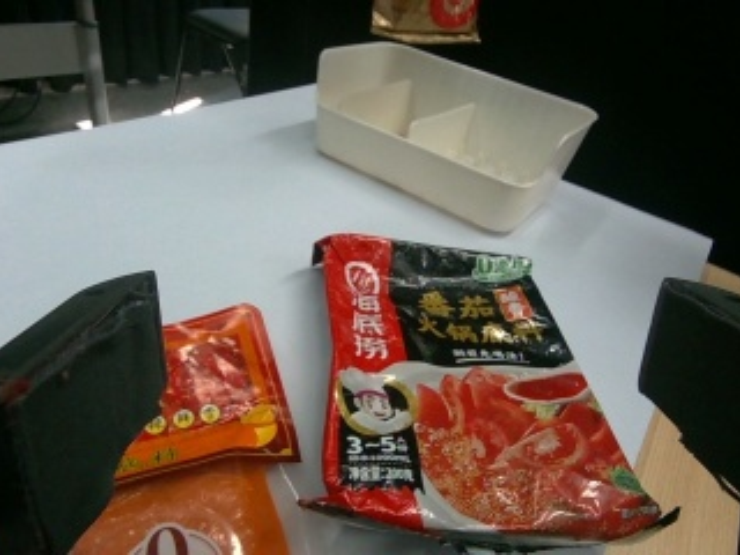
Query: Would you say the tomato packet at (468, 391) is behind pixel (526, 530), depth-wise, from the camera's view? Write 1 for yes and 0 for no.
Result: 1
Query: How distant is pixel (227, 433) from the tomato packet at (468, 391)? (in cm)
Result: ~11.7 centimeters.
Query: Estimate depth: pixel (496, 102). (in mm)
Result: ~503 millimeters.
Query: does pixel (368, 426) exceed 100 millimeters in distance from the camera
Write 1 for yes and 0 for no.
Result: 1
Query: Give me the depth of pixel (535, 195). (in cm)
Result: ~41.6 centimeters.
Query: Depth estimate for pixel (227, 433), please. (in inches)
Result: ~8.4 inches.
